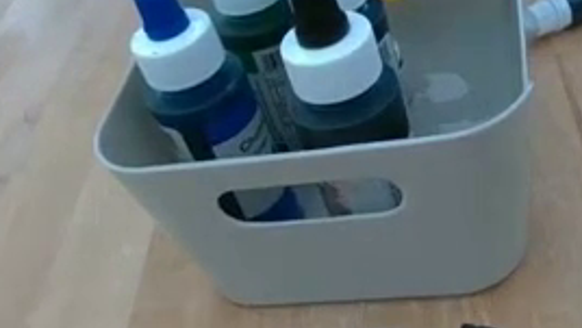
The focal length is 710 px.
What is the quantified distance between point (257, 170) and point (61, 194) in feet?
0.63

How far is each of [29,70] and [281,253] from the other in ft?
0.97

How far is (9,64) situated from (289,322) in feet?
1.01

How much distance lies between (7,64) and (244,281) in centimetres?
30.2

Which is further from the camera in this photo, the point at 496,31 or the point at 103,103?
the point at 103,103

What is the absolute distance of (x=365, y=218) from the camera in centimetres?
21.1

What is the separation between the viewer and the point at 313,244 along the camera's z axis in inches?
8.86

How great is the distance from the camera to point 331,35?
19.4 cm

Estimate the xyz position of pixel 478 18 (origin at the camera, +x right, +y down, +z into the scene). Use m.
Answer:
(0.094, -0.072, 0.350)

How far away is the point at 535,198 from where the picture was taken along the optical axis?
0.26 m

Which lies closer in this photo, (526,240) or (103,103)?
(526,240)

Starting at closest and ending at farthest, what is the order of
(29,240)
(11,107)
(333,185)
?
(333,185) < (29,240) < (11,107)

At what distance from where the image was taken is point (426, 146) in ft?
0.60

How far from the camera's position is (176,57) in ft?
0.71

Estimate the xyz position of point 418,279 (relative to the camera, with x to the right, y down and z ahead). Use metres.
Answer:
(0.044, 0.039, 0.235)

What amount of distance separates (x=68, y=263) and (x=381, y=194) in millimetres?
168

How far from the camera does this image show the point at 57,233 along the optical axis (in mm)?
337

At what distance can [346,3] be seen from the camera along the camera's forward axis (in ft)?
0.74

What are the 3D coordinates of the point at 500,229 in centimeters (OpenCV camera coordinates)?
(6.6, 2.0, 21.5)

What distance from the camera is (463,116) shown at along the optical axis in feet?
1.00

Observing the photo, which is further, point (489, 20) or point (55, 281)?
point (489, 20)

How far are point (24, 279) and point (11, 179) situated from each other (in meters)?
0.08

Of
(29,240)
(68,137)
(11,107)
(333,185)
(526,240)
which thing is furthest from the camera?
(11,107)
